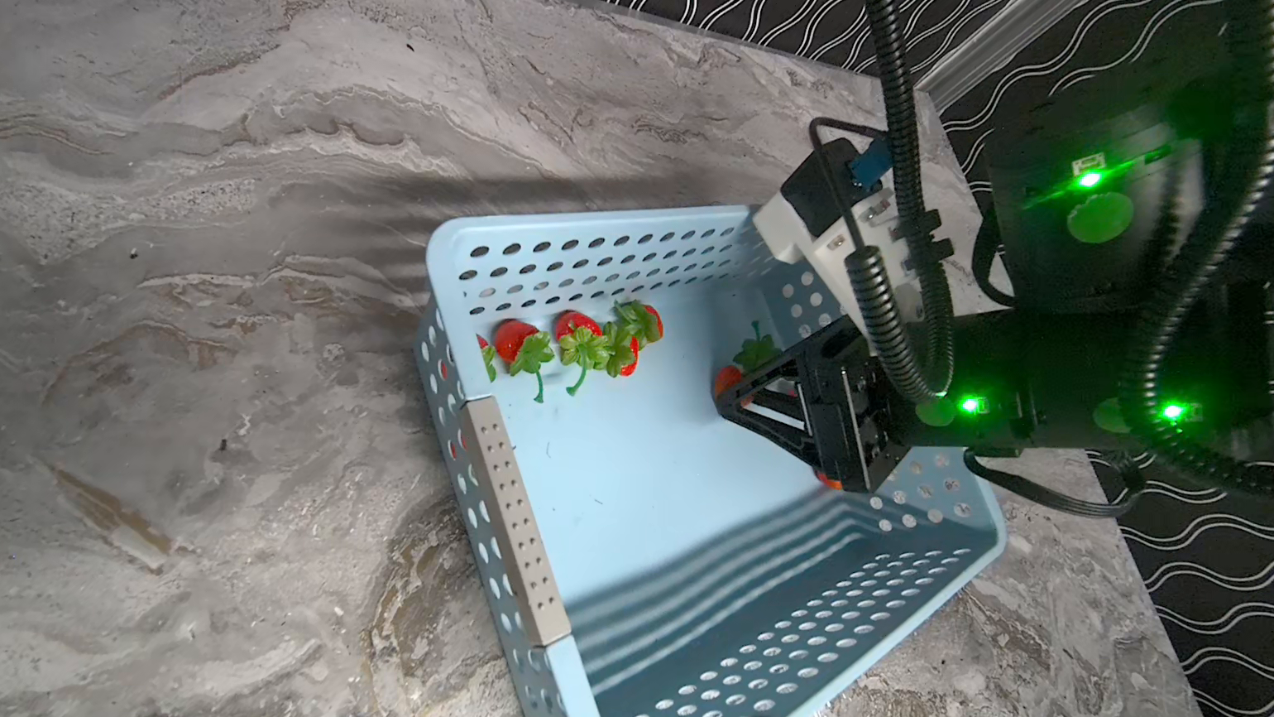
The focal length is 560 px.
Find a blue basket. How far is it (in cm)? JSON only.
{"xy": [743, 585], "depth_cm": 33.1}
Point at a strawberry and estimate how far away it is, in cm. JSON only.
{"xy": [577, 330], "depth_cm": 30.2}
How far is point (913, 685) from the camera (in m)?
0.375
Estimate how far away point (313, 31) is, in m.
0.298
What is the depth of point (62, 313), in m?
0.214
